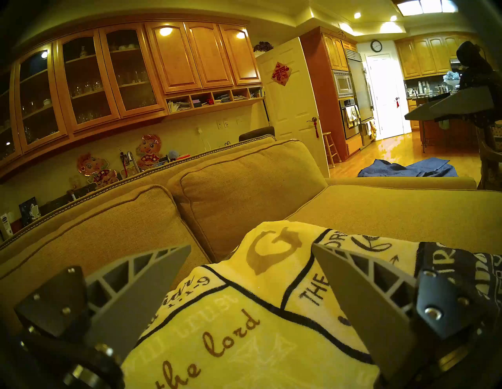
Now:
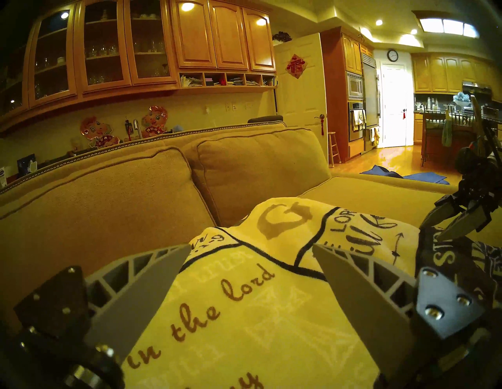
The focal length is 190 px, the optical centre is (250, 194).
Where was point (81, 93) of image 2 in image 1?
[72, 132]
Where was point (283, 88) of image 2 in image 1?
[272, 97]
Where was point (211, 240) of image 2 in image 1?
[196, 285]
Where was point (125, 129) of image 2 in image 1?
[120, 161]
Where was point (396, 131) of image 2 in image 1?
[392, 120]
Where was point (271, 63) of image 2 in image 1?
[255, 74]
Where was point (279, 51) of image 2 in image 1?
[262, 62]
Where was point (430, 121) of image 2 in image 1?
[424, 106]
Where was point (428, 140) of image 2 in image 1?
[425, 125]
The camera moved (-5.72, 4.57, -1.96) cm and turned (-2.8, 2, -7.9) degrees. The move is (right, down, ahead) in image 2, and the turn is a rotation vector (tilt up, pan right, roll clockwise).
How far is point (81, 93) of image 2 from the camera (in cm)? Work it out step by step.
Same point in image 1: (72, 132)
Lens distortion: too large to triangulate
Depth ≈ 118.7 cm
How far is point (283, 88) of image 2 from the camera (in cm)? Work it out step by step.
Same point in image 1: (272, 97)
Lens distortion: small
Corrected for the turn = (272, 97) rotated by (2.8, -2, 7.9) degrees = (280, 89)
Shift in x = 280 - 283 = -3 px, too small to triangulate
Depth ≈ 271.0 cm
